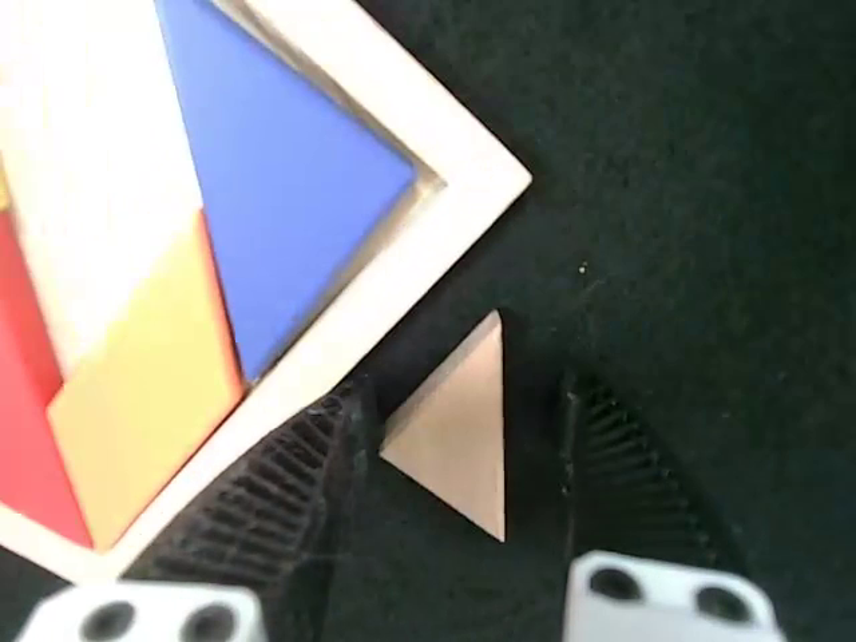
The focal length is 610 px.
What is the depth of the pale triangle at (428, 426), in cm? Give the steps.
Real size ~ 2.4 cm
Opposite edges: (385, 427), (504, 425)
Apparent size = sqrt((504 - 385)**2 + (427 - 425)**2) = 119 px
Distance = focal length * real size / apparent size = 610 * 2.4 / 119 = 12.3 cm
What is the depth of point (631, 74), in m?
0.103
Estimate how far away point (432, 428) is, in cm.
12.1
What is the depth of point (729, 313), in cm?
11.8
